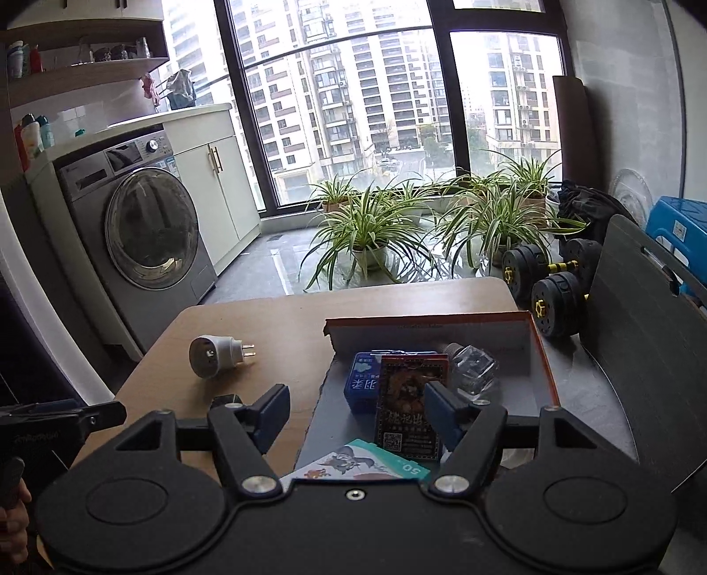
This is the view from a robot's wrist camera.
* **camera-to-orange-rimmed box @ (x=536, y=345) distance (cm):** 28
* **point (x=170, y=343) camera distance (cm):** 49
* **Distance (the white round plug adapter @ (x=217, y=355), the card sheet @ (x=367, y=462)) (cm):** 24
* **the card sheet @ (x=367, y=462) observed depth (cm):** 22
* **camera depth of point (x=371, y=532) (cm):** 4
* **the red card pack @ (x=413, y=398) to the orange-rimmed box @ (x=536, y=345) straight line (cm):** 13
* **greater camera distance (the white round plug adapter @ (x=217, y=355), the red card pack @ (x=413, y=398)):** white round plug adapter
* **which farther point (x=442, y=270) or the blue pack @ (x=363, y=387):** point (x=442, y=270)
